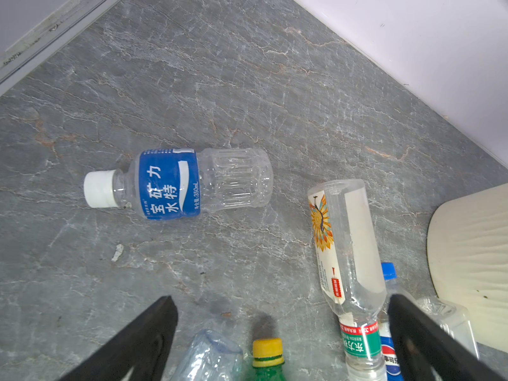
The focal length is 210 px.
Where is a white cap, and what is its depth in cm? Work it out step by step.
Location: (98, 180)
Edges: (99, 171), (101, 207)
Apparent size = sqrt((101 - 99)^2 + (207 - 171)^2) = 36 px
True size ≈ 2.9 cm
Depth = focal length * true size / apparent size = 210 * 2.9 / 36 = 16.9 cm
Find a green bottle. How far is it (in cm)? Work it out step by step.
Location: (268, 352)
Edges: (253, 361), (283, 359)
Apparent size = sqrt((283 - 253)^2 + (361 - 359)^2) = 30 px
True size ≈ 3.0 cm
Depth = focal length * true size / apparent size = 210 * 3.0 / 30 = 21.0 cm
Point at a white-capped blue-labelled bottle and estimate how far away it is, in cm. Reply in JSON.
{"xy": [175, 183], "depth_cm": 18.5}
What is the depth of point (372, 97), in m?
0.408
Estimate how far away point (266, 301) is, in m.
0.245
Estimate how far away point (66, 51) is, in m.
0.242
